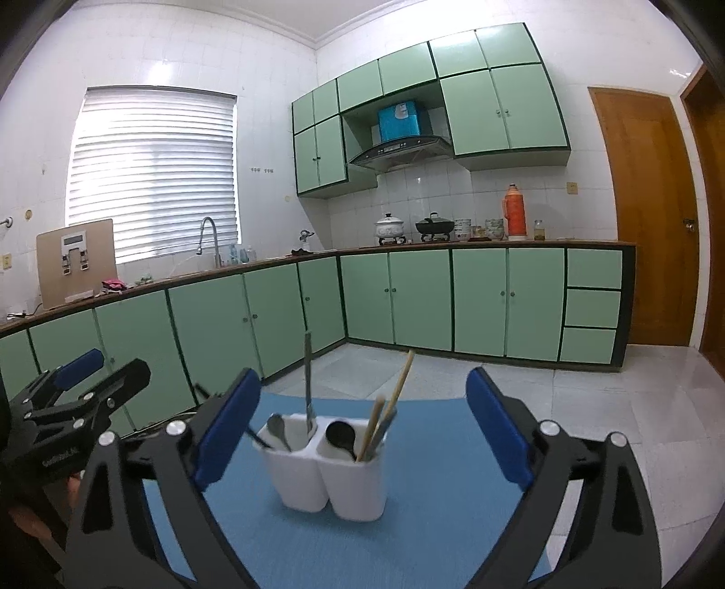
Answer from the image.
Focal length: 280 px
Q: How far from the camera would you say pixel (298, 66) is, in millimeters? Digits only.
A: 2280
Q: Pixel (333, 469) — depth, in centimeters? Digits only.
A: 24.8
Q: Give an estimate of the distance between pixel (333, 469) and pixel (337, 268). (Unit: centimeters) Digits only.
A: 204.5
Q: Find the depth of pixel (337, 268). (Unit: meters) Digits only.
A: 2.243
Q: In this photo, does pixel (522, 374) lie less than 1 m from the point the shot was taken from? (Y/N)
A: N
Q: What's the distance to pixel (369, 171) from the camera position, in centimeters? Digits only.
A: 233.4
